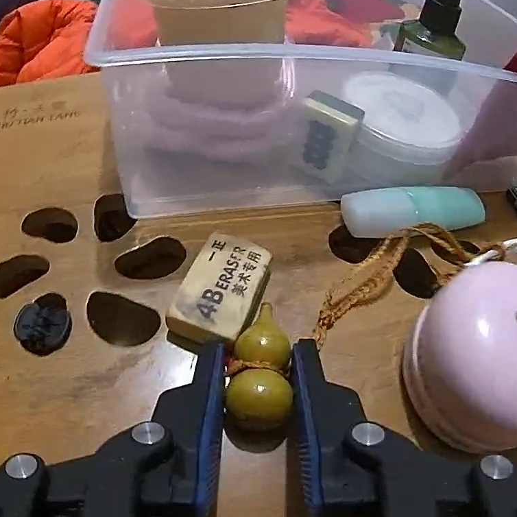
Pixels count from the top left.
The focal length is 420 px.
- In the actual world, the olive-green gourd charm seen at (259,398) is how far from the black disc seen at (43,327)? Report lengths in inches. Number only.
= 3.0
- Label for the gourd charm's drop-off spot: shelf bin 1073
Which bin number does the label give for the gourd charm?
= Bin 1073
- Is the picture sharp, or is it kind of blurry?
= Fairly clear, slightly soft
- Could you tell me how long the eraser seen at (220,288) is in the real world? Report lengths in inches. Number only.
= 1.7
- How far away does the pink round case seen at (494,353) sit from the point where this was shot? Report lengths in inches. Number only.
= 3.9
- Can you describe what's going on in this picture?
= A black two-jaw gripper is closing around a small olive-green gourd with a cord tied at its waist. A 4B eraser lies just behind it, with a rounded pink object to the right and a mint and white tube farther back. Behind them, a clear plastic bin holds assorted items, including a white-lidded tub and a dark green bottle.
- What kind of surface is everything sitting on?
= A wooden surface with cut-out holes
